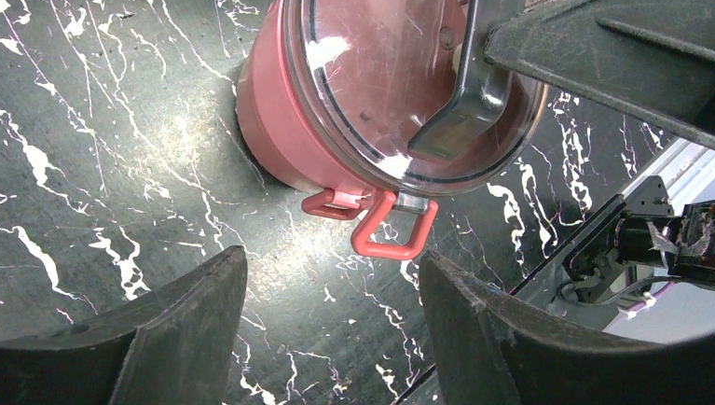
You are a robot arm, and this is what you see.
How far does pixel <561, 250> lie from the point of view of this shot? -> 19.2 inches
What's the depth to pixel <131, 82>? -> 11.5 inches
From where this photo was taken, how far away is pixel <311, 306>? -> 14.0 inches
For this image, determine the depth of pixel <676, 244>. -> 17.5 inches
